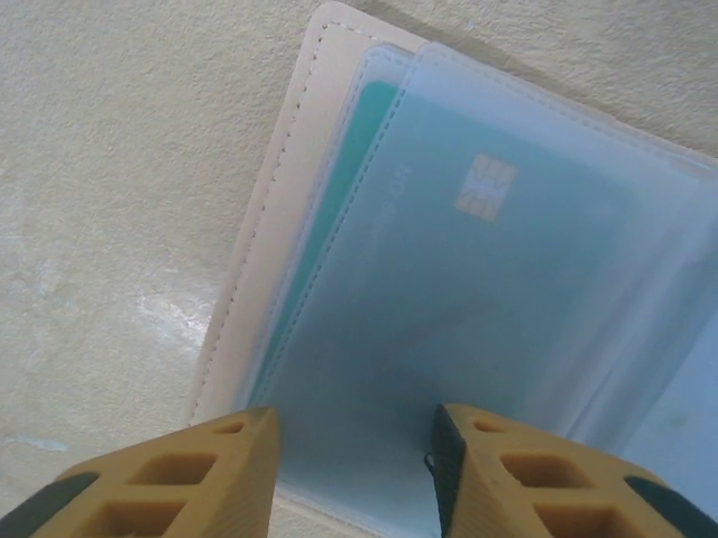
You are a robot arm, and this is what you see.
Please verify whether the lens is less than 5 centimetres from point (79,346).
no
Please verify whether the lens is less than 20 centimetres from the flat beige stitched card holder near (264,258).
yes
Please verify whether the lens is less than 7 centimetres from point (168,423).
no
